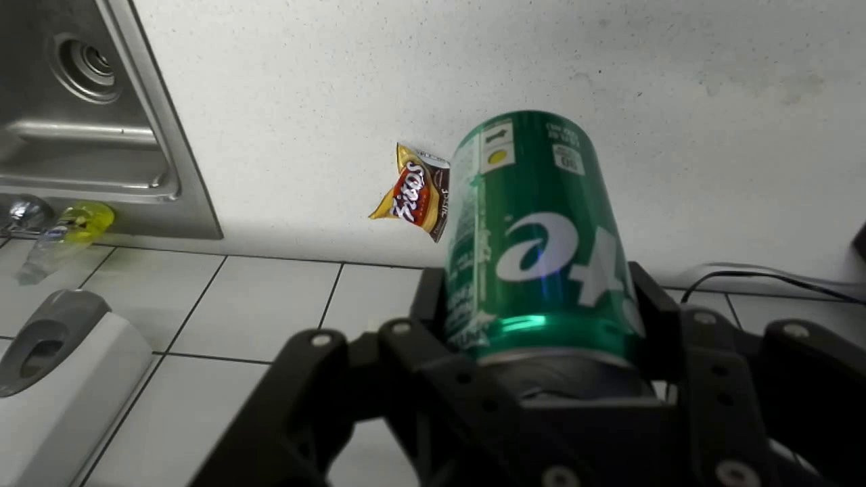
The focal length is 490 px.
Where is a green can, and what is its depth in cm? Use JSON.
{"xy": [539, 288], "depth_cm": 12.7}
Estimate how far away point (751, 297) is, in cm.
77.2
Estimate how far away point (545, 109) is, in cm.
60.0
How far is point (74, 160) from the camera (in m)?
0.816
